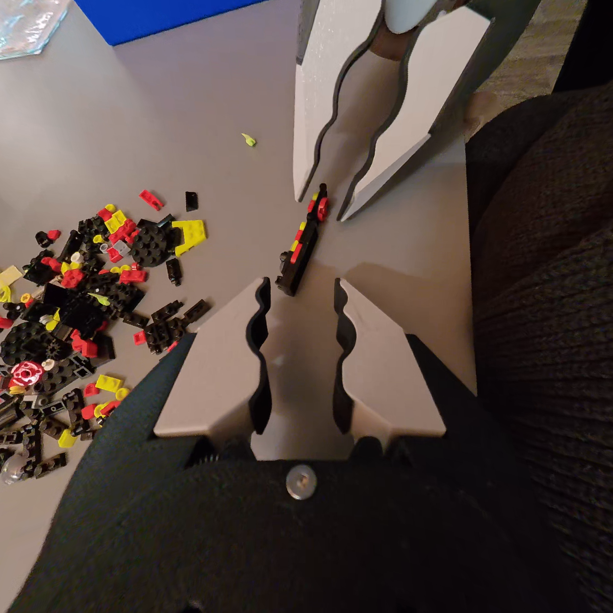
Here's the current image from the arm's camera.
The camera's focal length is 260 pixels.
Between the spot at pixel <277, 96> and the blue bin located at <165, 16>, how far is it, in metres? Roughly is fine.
around 0.18m
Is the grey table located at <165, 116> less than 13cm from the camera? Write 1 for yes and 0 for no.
0
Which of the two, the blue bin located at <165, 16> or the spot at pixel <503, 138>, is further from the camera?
the blue bin located at <165, 16>
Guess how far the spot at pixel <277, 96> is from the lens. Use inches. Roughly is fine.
around 9in
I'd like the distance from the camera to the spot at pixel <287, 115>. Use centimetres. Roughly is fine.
around 22cm
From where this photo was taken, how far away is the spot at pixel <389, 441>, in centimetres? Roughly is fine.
around 6cm
